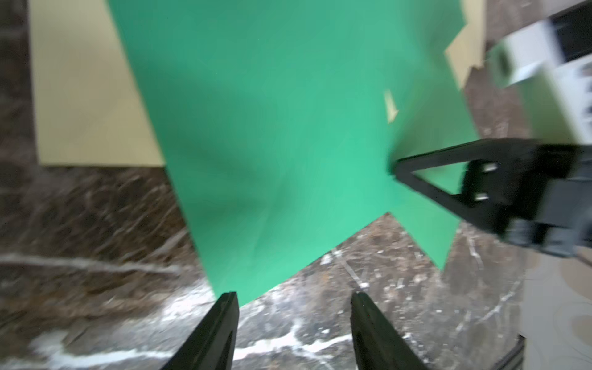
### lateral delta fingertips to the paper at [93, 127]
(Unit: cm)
The left/right gap between the gripper fingers and the paper at [93, 127] measures 9.1 cm left.

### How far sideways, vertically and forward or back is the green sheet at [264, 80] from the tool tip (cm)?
The hand-frame displacement from the fingertips to the green sheet at [264, 80] is 1.9 cm left, 8.4 cm up and 8.4 cm forward.

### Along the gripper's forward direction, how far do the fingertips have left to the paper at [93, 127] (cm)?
Projected onto the approach axis, the distance from the fingertips to the paper at [93, 127] comes to 3.2 cm.

